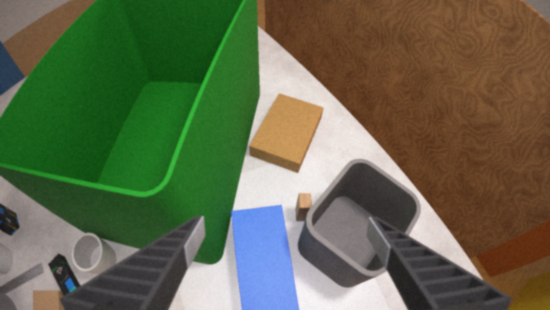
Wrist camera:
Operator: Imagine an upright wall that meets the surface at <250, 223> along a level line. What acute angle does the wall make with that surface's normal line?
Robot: 0 degrees
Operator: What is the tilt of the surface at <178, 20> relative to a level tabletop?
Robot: 90 degrees
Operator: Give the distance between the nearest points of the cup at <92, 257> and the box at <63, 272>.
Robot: 36 mm
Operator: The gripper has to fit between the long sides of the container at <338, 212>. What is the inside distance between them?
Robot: 102 mm
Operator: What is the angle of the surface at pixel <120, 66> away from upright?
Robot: 0 degrees
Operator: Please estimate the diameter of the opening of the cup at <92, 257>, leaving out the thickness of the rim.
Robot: 51 mm
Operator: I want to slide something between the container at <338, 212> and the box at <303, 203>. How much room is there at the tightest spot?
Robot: 6 mm
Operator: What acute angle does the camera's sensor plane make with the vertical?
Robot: 58 degrees
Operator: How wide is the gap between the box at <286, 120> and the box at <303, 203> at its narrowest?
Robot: 61 mm
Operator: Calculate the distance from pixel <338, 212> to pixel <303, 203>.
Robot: 78 mm
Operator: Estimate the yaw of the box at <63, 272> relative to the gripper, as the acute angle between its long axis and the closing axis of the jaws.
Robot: 43 degrees
